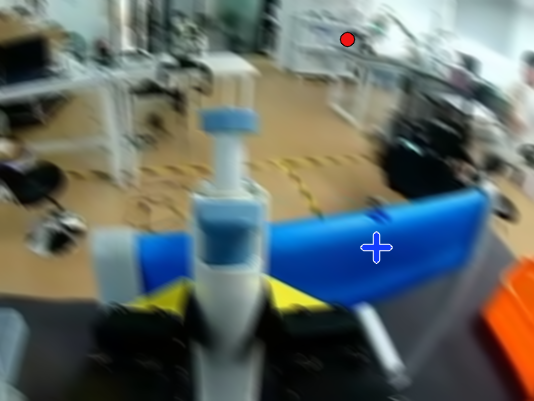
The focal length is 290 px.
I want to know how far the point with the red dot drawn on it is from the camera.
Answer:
13.6 ft.
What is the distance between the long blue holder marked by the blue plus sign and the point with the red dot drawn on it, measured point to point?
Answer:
16.2 ft.
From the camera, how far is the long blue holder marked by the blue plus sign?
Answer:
0.5 ft.
